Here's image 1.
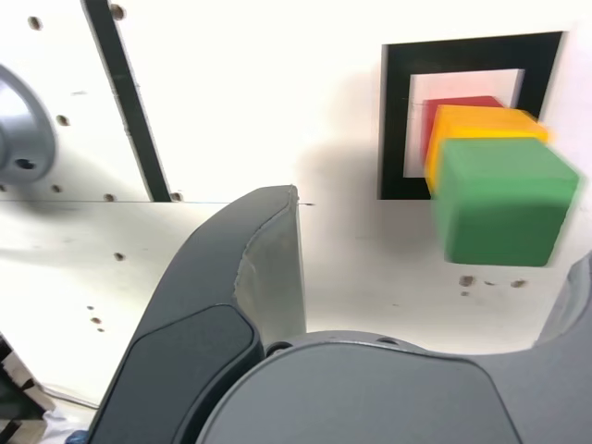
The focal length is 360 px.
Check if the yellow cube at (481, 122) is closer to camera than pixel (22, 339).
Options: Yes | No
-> Yes
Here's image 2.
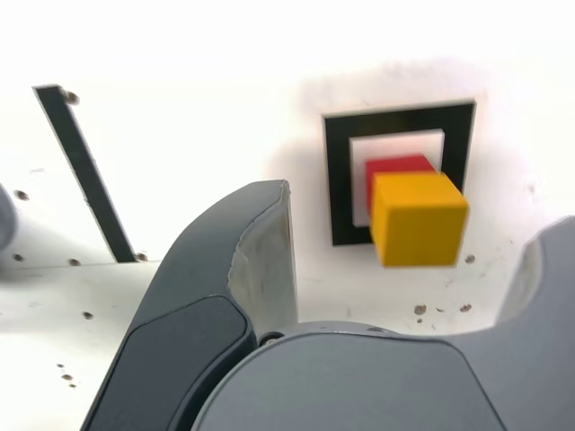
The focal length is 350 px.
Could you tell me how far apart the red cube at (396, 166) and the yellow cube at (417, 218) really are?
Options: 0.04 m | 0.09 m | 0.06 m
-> 0.06 m
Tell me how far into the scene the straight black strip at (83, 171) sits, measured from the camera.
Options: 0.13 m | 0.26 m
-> 0.26 m
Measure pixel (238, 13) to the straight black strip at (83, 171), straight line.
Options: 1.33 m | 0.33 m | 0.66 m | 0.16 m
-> 0.16 m
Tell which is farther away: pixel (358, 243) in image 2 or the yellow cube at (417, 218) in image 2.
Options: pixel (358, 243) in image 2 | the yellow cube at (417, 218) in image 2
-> pixel (358, 243) in image 2
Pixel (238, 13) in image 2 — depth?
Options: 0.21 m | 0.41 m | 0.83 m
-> 0.21 m
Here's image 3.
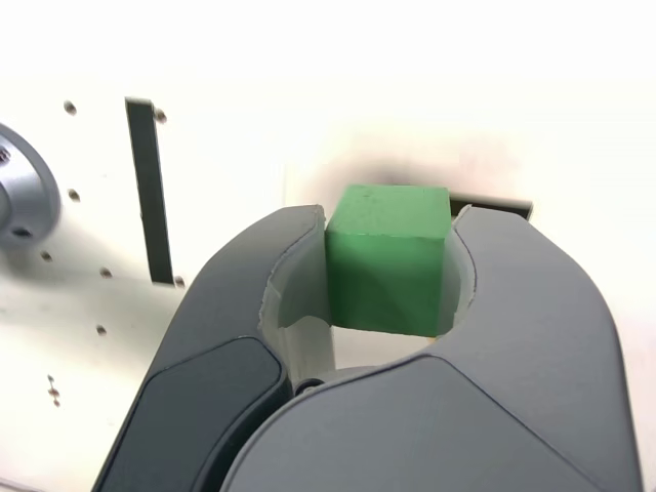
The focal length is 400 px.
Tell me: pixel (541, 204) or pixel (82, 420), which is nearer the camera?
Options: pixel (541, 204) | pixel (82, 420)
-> pixel (541, 204)
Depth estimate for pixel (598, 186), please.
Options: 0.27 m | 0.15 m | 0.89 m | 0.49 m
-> 0.27 m
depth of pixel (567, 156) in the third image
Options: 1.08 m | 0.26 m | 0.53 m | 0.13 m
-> 0.26 m
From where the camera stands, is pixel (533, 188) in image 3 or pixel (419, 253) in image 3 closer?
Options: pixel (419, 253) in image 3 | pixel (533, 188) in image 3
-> pixel (419, 253) in image 3
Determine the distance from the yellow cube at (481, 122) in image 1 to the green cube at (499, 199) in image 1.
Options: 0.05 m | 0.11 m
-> 0.05 m
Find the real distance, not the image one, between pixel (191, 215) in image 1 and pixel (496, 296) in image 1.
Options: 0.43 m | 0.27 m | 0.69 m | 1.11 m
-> 0.27 m
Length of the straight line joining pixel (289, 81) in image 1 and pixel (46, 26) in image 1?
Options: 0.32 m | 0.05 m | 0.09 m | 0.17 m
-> 0.17 m
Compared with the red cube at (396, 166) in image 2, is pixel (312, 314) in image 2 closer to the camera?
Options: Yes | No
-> No
